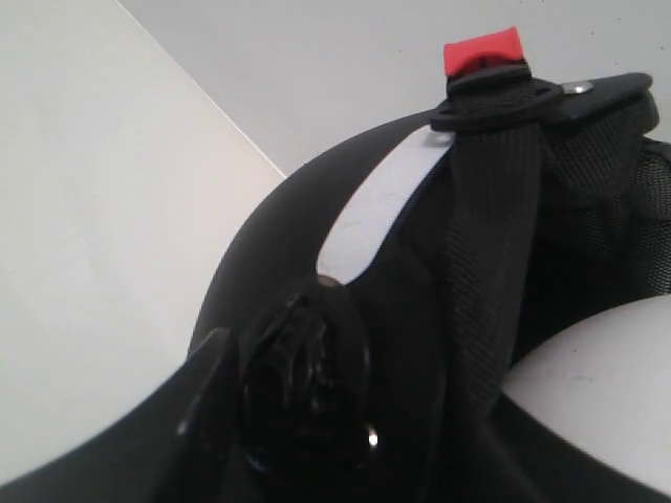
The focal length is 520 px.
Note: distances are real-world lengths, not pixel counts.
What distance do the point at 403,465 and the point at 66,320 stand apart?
0.587m

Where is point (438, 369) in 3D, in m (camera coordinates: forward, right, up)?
(0.084, 0.017, -0.023)

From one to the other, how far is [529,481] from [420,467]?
19 mm

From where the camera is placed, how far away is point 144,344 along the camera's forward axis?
0.578 meters

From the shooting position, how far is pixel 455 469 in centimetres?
6.7

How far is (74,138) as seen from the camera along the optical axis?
25.71 inches

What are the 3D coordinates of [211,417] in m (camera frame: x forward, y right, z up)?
(0.082, -0.019, -0.030)

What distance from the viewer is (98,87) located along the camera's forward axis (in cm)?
68.3

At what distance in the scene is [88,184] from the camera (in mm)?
635

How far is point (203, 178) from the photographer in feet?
2.161

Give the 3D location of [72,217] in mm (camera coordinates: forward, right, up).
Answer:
(618, -310, 14)

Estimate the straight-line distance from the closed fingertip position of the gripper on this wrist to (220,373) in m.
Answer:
0.037

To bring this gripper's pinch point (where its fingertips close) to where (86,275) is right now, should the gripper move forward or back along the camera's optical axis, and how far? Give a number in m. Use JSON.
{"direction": "forward", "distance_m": 0.477}

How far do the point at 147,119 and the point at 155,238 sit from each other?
16.6 centimetres

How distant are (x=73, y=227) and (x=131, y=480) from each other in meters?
0.621

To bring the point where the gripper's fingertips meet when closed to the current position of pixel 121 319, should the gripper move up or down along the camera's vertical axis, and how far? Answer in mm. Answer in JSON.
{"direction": "down", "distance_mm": 69}

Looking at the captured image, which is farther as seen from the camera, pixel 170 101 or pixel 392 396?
pixel 170 101

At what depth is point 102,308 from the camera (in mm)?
586

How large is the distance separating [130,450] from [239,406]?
18mm

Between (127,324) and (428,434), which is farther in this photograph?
(127,324)

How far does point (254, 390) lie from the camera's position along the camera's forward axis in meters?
0.091

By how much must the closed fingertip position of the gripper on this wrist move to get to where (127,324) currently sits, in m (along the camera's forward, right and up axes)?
(0.463, -0.231, -0.074)

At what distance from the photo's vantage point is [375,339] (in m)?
0.089

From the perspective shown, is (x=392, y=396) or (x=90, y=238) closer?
(x=392, y=396)

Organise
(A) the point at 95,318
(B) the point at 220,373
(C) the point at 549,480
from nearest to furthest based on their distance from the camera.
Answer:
(C) the point at 549,480 < (B) the point at 220,373 < (A) the point at 95,318

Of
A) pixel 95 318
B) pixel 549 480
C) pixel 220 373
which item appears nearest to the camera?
pixel 549 480

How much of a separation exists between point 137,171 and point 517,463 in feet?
2.132
